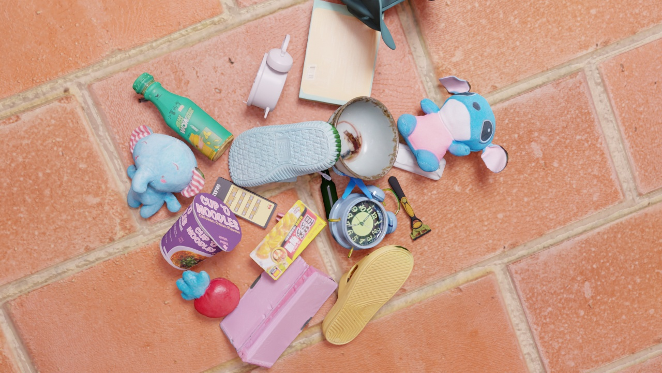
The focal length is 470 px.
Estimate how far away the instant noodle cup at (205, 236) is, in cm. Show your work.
Edge pixels: (225, 204), (174, 267)
Actual size across the view ≈ 15.8 cm
Size in the image = sqrt((225 - 174)^2 + (267 - 204)^2) = 81 px
Depth = focal length * actual size / size in the image = 470 * 15.8 / 81 = 91.7 cm
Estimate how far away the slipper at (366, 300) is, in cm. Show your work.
Edge pixels: (406, 248), (324, 338)
Actual size across the view ≈ 24.8 cm
Size in the image = sqrt((406 - 324)^2 + (338 - 248)^2) = 122 px
Depth = focal length * actual size / size in the image = 470 * 24.8 / 122 = 95.5 cm
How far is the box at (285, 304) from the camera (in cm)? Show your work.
Edge pixels: (313, 266), (239, 356)
Actual size across the view ≈ 24.3 cm
Size in the image = sqrt((313 - 239)^2 + (356 - 266)^2) = 117 px
Depth = focal length * actual size / size in the image = 470 * 24.3 / 117 = 97.6 cm
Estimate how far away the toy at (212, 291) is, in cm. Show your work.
Edge pixels: (178, 278), (236, 307)
Actual size across the view ≈ 12.9 cm
Size in the image = sqrt((236 - 178)^2 + (307 - 278)^2) = 65 px
Depth = focal length * actual size / size in the image = 470 * 12.9 / 65 = 93.3 cm
